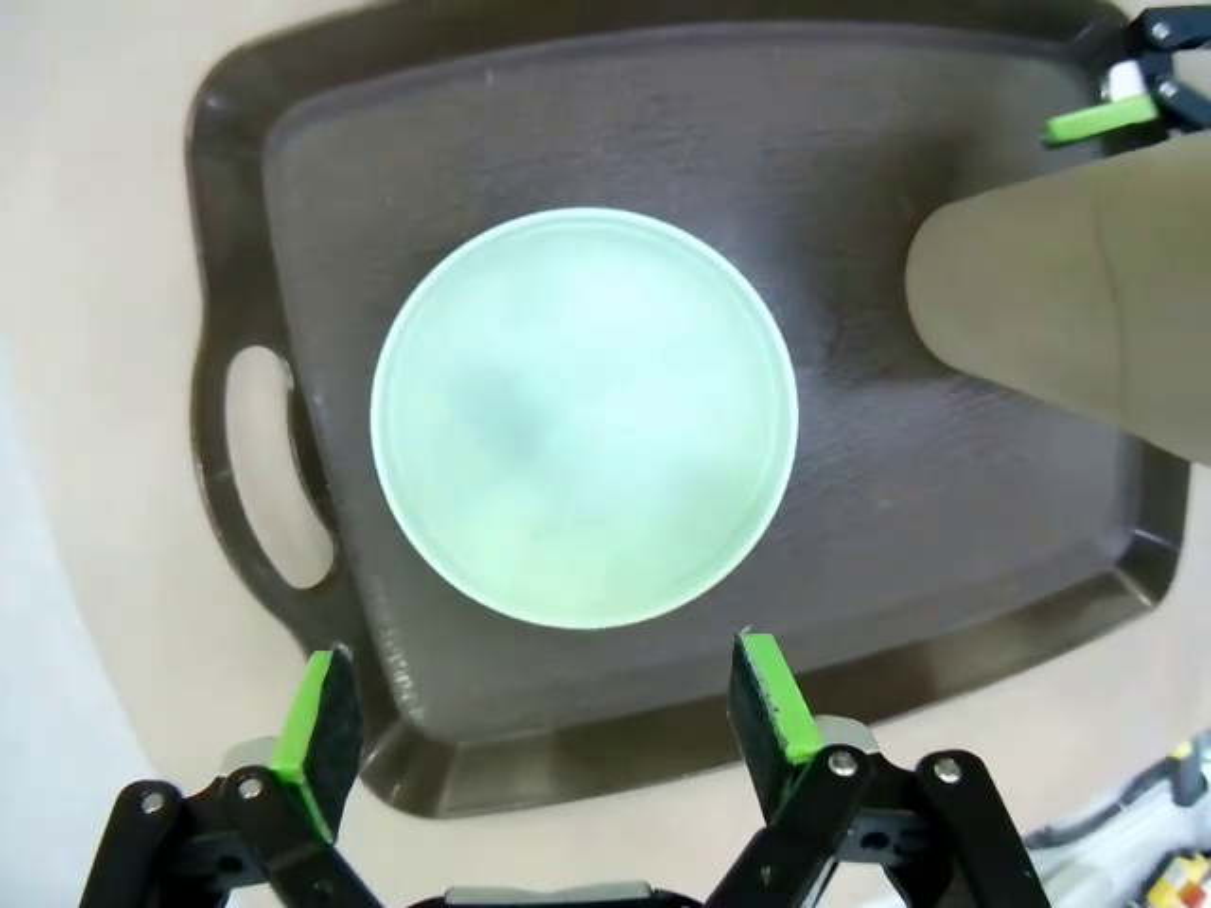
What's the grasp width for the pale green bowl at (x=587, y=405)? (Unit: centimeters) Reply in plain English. The span of the pale green bowl at (x=587, y=405) from edge to edge is 11.5 cm.
